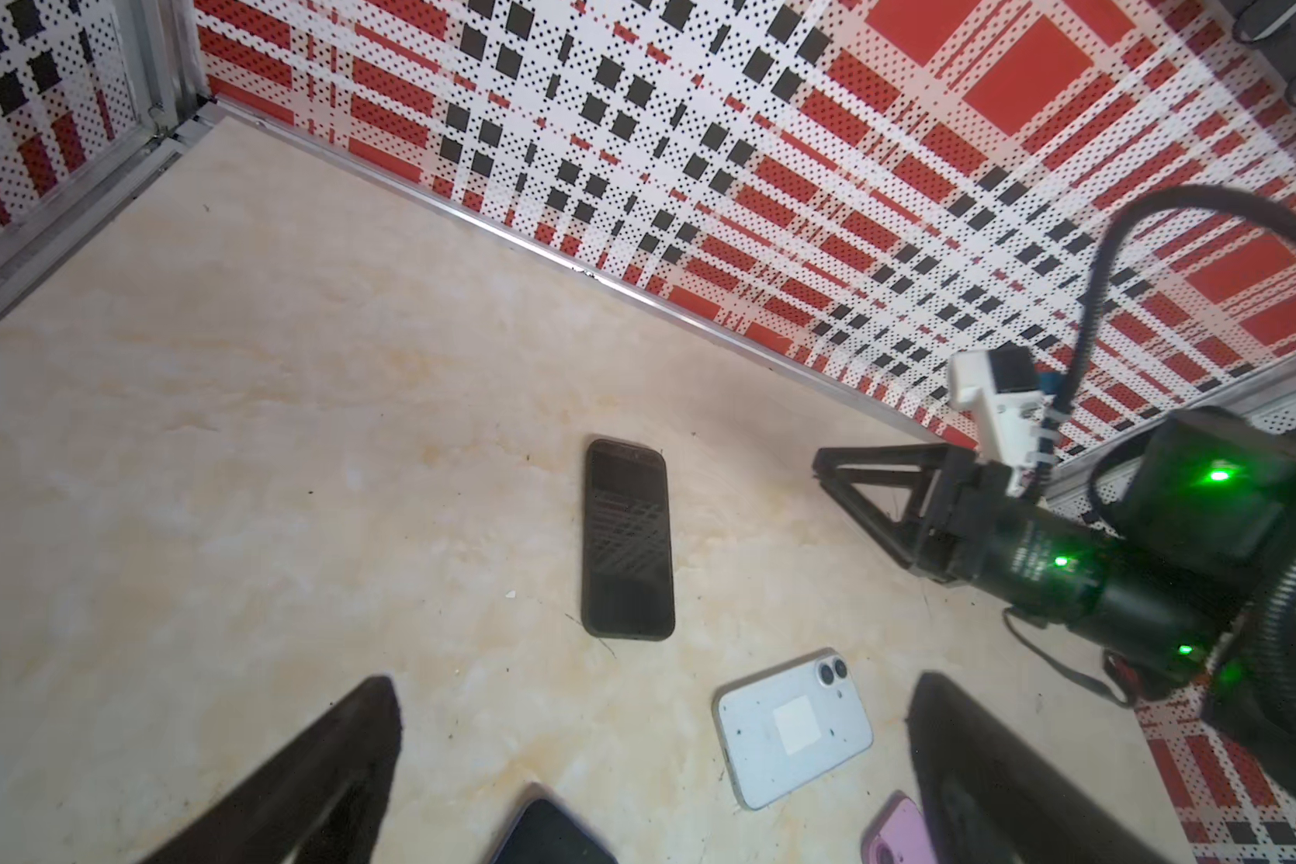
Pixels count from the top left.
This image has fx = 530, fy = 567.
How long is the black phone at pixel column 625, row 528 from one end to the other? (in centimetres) 14.8
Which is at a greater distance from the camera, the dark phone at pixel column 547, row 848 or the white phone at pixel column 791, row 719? white phone
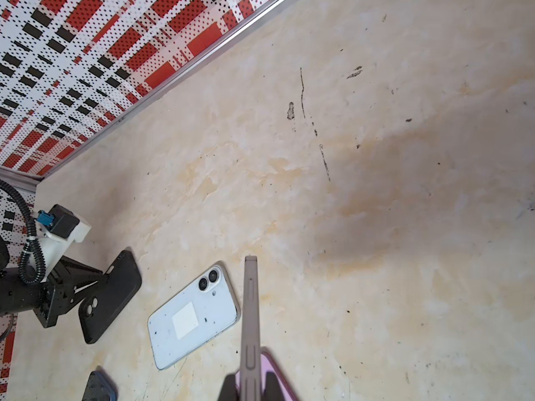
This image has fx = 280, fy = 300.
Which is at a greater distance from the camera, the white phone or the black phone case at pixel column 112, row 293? black phone case
